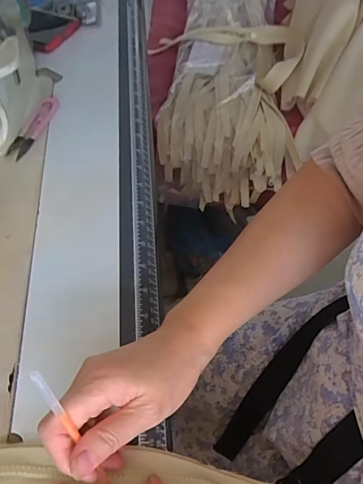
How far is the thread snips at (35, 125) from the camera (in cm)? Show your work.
Opposite edges: (58, 100), (15, 159)
Physical size ≈ 8.5 cm
Size in pixels = sqrt((58 - 15)^2 + (159 - 100)^2) = 73 px
Focal length ≈ 400 px
Distance from the camera = focal length * physical size / size in pixels = 400 * 8.5 / 73 = 46.6 cm
